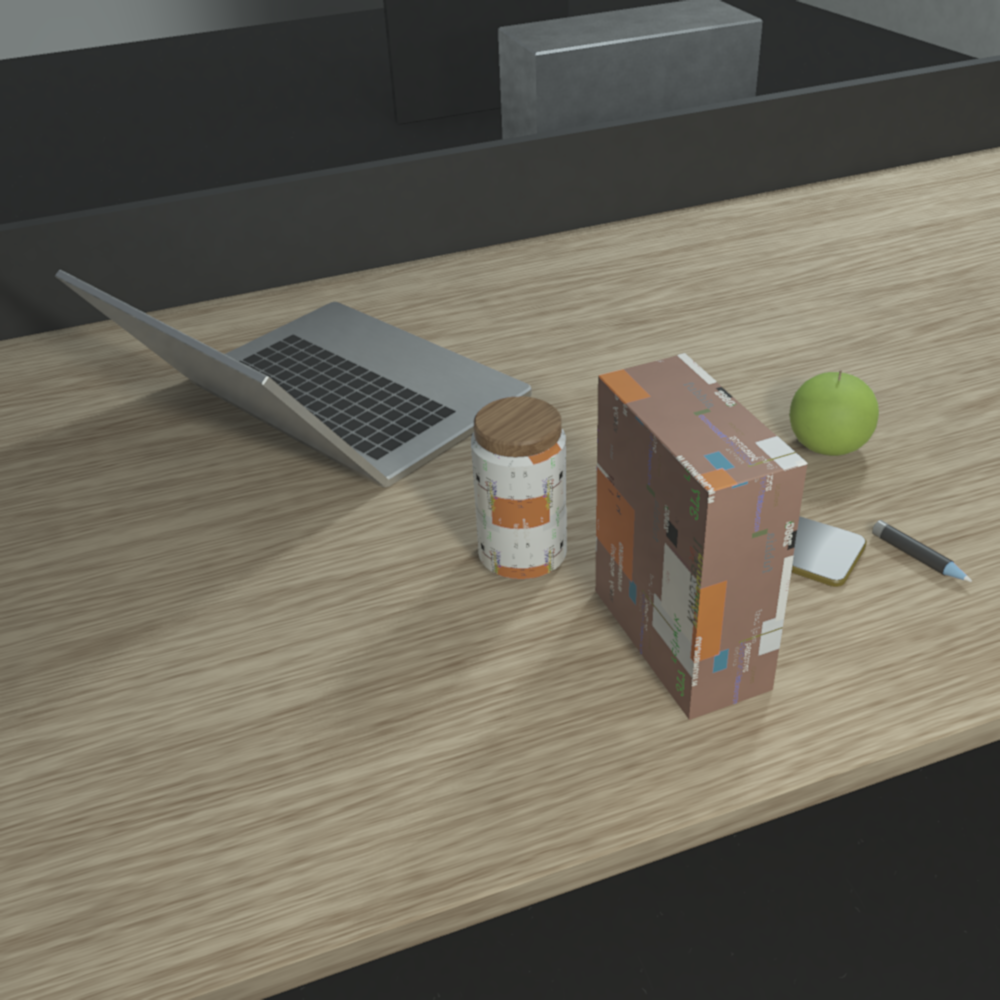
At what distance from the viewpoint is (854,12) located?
4505 mm

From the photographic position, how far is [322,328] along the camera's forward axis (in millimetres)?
1312

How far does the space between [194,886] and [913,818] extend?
1.070 meters

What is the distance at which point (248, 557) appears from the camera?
39.47 inches

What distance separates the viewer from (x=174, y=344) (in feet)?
3.334

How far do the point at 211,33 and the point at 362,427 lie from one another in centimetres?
422.2

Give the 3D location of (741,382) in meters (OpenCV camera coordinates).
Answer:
(0.258, -0.126, 1.201)

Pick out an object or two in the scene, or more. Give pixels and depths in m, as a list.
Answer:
- jar (520,486): 0.896 m
- box (694,530): 0.736 m

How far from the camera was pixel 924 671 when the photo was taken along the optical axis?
85.9cm

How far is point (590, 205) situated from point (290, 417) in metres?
0.682

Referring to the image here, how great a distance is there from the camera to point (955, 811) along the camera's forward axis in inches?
58.65

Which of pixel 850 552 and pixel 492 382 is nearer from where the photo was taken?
pixel 850 552

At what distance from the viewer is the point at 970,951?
1332 millimetres

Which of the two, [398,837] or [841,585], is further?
[841,585]

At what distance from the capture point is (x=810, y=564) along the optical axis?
3.119 feet

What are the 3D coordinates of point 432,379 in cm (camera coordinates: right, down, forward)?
(-7.3, -13.0, 121.0)

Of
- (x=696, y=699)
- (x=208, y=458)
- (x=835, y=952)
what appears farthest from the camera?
(x=835, y=952)

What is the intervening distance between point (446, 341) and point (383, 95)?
9.809ft
